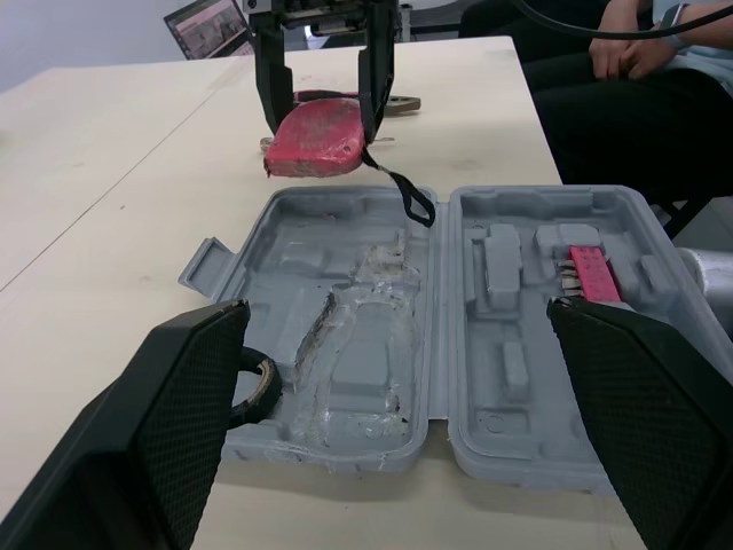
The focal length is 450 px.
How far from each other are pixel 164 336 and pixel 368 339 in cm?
16.4

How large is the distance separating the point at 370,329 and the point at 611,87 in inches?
33.78

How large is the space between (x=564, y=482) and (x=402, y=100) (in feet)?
1.35

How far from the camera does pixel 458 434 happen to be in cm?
17.6

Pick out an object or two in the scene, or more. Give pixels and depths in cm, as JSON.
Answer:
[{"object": "person", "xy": [643, 68], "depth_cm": 87.4}]

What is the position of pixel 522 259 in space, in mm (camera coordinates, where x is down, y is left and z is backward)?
(-10, -92, -262)

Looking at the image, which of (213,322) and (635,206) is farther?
(635,206)

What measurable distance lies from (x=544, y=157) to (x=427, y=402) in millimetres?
269

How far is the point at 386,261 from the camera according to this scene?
0.28 metres

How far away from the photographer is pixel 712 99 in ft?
2.62

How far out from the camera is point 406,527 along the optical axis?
0.17 m

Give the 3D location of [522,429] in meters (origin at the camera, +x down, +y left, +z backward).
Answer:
(0.063, -0.066, -0.186)

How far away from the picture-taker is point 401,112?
476 millimetres

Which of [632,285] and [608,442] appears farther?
[632,285]

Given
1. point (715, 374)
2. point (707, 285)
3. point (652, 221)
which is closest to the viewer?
point (715, 374)

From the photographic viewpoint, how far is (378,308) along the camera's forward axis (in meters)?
0.25

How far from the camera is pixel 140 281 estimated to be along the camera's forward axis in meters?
0.30

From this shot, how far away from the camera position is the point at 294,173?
0.892ft
